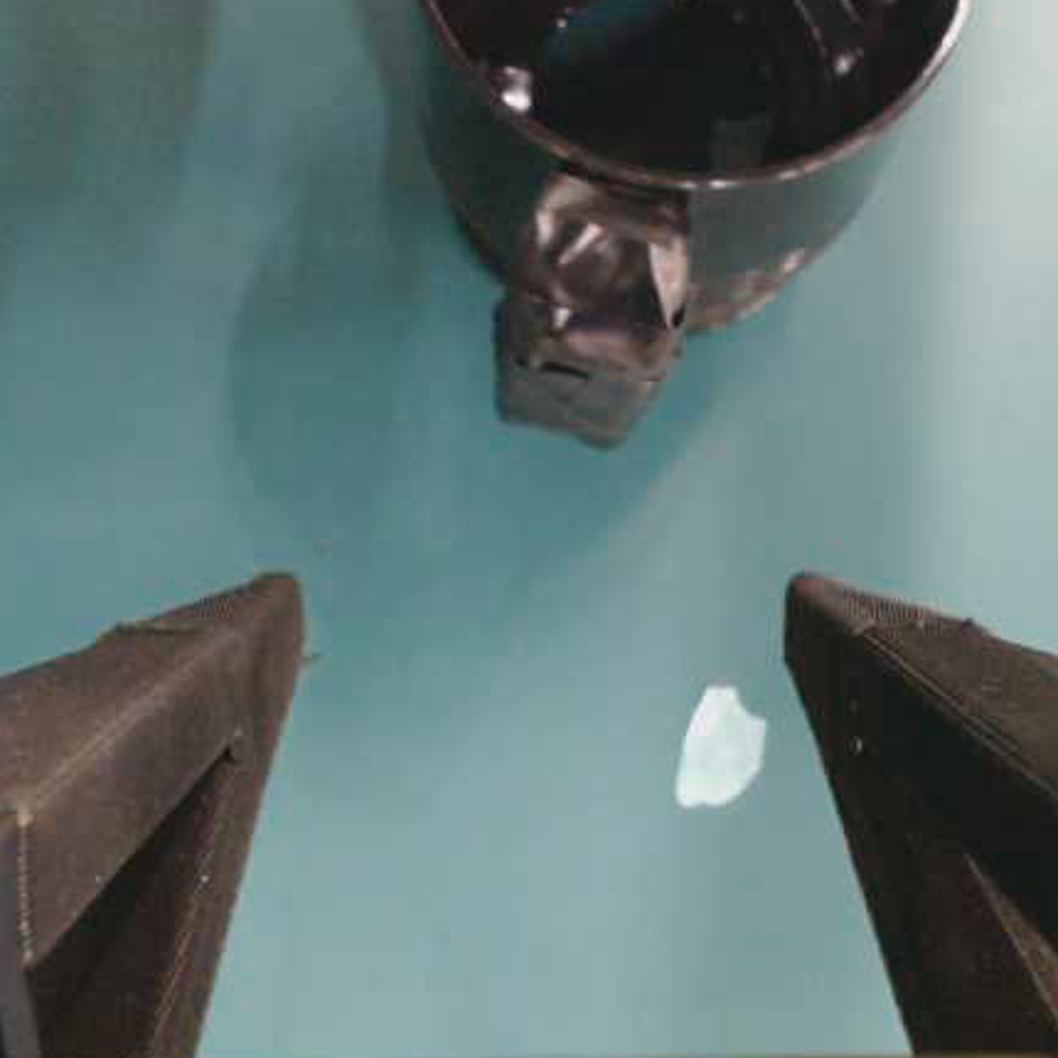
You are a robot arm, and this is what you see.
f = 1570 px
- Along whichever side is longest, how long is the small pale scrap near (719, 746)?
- ~19 mm
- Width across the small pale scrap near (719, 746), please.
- ~12 mm
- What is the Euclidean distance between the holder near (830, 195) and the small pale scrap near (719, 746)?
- ~84 mm
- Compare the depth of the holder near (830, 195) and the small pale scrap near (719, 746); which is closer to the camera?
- the holder
